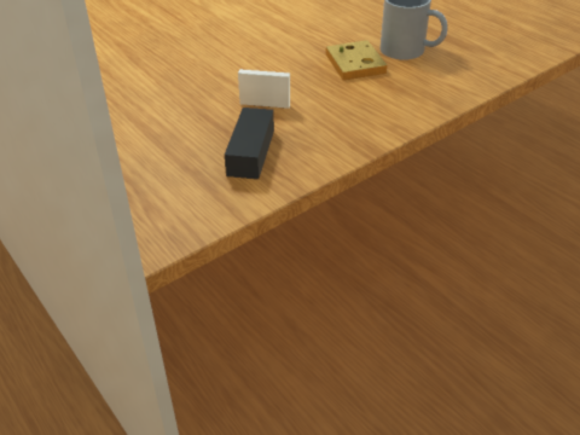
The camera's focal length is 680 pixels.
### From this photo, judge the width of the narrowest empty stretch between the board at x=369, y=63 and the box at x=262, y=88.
Roughly 11cm

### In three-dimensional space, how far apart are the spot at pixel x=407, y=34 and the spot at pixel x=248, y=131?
Roughly 37cm

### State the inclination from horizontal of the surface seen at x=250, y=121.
Roughly 0°

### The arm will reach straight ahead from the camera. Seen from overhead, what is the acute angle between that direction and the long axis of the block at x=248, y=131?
Roughly 10°

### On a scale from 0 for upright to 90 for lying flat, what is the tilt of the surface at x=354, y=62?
Roughly 90°

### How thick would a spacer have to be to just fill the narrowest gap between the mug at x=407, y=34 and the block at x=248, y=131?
Roughly 29cm

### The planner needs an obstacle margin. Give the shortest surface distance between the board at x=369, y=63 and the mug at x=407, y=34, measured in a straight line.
Roughly 2cm

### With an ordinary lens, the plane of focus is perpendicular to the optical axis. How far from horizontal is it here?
Roughly 48°

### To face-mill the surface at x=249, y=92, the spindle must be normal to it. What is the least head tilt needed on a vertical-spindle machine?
Roughly 90°

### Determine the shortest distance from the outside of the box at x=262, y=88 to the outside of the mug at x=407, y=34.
Roughly 22cm

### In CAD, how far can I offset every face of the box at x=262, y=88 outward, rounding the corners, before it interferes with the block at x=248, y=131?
Roughly 6cm

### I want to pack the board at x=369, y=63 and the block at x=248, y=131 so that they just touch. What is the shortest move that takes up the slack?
Roughly 18cm

